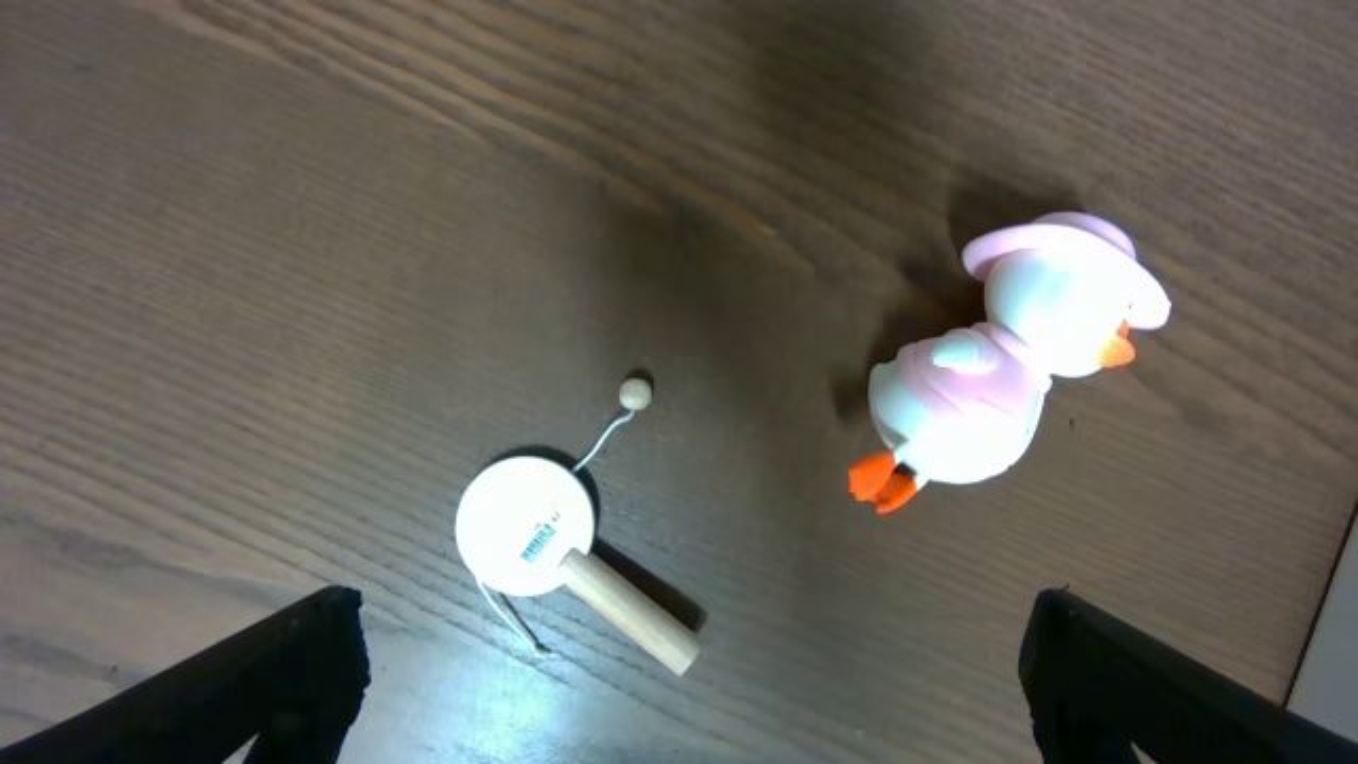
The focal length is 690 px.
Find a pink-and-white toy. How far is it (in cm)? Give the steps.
Position in the image: (1072, 293)
Edges: (851, 475), (1126, 236)
Apparent span = √((1126 - 851)² + (475 - 236)²) = 364 px
Real span ≈ 11.7 cm
Depth = focal length · real span / apparent span = 690 · 11.7 / 364 = 22.2 cm
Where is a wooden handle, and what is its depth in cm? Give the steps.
Position in the image: (601, 586)
Edges: (566, 559), (692, 660)
Apparent span = √((692 - 566)² + (660 - 559)²) = 161 px
Real span ≈ 5.8 cm
Depth = focal length · real span / apparent span = 690 · 5.8 / 161 = 24.9 cm
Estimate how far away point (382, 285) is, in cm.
26.0
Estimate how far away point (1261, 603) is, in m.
0.28
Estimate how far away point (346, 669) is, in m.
0.09
